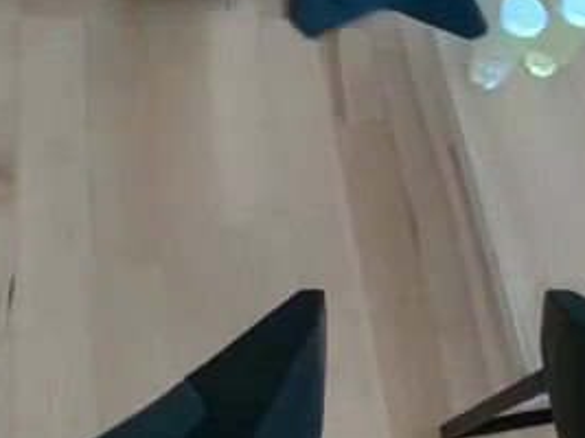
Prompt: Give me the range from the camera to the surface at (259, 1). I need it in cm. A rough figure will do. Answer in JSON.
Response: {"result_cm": 62}

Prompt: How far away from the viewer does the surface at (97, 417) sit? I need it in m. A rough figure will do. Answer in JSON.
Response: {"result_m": 0.46}

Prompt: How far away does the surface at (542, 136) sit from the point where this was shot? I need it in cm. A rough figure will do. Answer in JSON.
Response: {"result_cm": 42}

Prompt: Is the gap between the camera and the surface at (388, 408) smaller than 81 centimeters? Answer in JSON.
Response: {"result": true}

